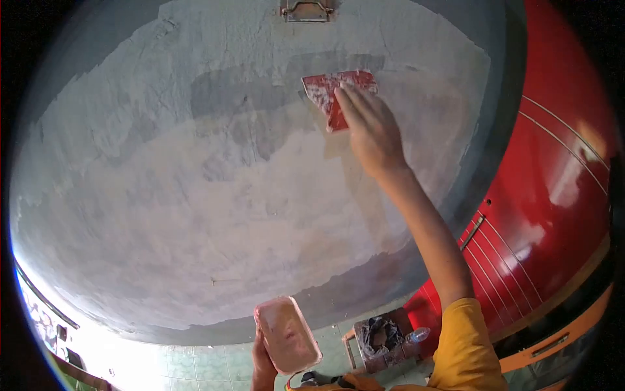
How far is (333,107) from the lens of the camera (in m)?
0.28

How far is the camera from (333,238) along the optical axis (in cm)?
57.9

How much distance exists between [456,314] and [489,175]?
31.27 inches

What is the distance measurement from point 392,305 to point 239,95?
5.645ft

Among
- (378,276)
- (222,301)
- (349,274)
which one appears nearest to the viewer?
(222,301)

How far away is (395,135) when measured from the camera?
0.28 meters

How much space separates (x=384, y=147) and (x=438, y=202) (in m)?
0.51

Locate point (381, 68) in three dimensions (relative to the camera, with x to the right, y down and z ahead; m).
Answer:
(0.121, -0.250, 0.296)

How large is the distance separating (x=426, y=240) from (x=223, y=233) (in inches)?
16.92

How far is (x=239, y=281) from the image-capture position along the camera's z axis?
58.6cm

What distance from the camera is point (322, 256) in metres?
0.63

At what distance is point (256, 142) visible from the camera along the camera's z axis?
0.33m

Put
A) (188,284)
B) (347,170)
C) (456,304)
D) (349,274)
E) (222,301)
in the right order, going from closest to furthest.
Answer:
(456,304) → (347,170) → (188,284) → (222,301) → (349,274)

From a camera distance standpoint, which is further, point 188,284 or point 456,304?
point 188,284

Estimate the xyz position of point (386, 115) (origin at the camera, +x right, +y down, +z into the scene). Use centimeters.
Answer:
(10.8, -13.4, 27.3)

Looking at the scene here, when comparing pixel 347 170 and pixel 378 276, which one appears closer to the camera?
pixel 347 170

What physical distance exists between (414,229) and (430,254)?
5.1cm

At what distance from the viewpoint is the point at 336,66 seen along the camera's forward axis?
279mm

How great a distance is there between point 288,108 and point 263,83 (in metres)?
0.06

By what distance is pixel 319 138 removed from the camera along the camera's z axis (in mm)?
363

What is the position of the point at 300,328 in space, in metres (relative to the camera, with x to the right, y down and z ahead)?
(-0.041, 0.315, 0.434)

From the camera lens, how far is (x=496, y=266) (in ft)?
1.45

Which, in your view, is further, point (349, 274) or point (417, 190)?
point (349, 274)
